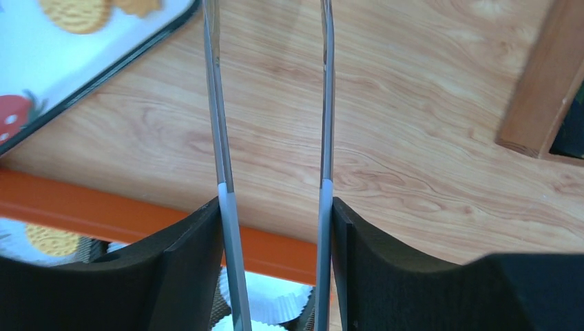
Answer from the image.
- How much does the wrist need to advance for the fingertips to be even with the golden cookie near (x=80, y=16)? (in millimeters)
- Roughly 140 mm.
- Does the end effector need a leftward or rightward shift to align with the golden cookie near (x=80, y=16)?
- Left, that's it.
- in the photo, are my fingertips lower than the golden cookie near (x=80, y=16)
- Yes.
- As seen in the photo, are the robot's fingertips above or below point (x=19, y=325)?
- The robot's fingertips appear above point (x=19, y=325) in the photo.
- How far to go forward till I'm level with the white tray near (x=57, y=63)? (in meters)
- Around 0.126 m to go.
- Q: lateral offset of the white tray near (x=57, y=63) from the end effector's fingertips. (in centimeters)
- I'd say 17.6 cm left.
